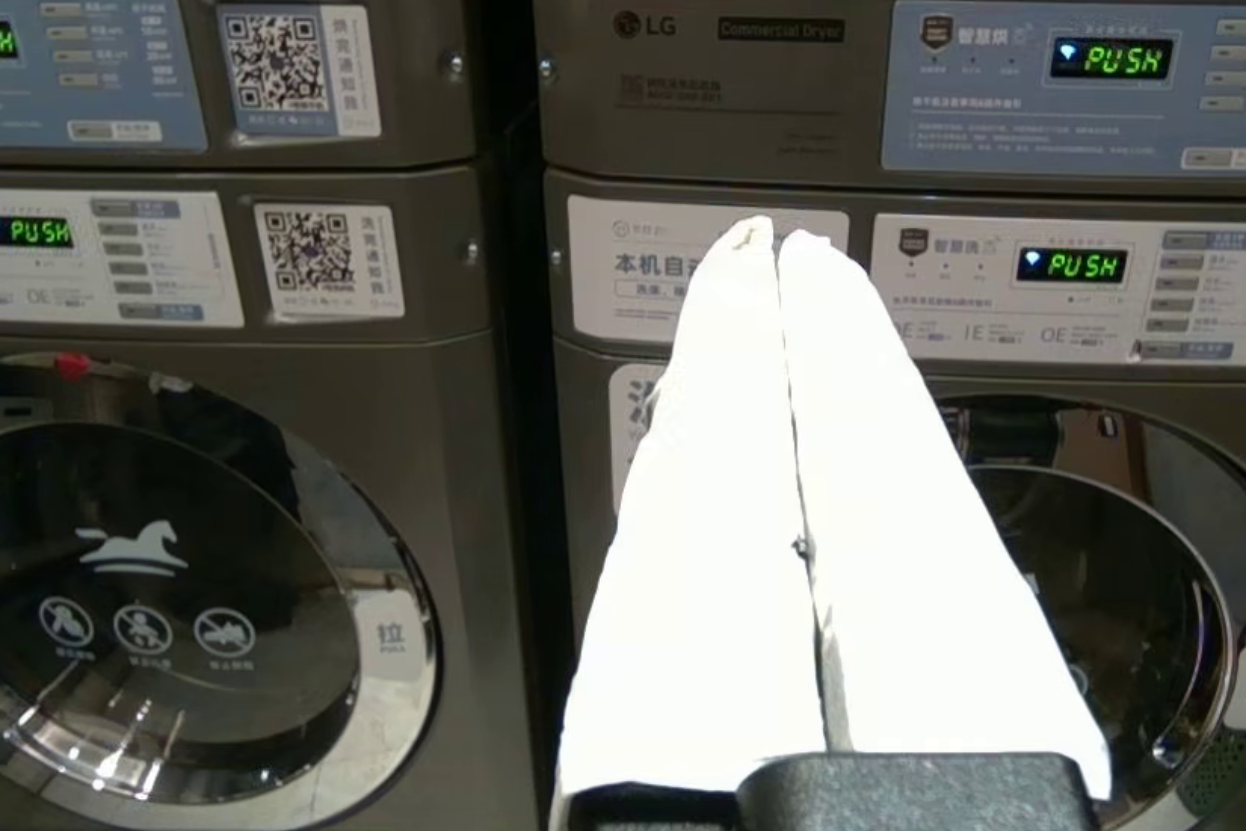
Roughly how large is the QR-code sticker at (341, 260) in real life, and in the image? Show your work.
Real size ~ 9.4 cm
Endpoints: (264, 262), (395, 260)
Size in pixels = sqrt((395 - 264)**2 + (262 - 260)**2) = 131 px
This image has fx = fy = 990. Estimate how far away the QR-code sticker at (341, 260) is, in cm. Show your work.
Depth = focal length * real size / size in pixels = 990 * 9.4 / 131 = 71.0 cm
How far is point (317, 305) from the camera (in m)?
0.725
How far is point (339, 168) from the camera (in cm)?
67.8
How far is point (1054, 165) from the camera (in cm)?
62.3
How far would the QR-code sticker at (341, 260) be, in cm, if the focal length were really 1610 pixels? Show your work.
Depth = focal length * real size / size in pixels = 1610 * 9.4 / 131 = 115.5 cm
